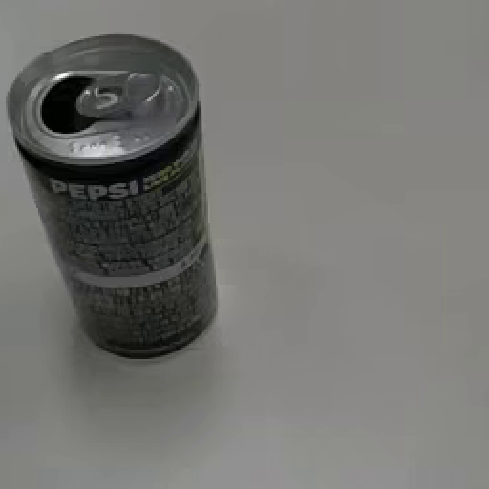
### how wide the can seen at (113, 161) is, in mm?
48 millimeters

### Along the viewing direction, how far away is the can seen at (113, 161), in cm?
18.9 centimeters

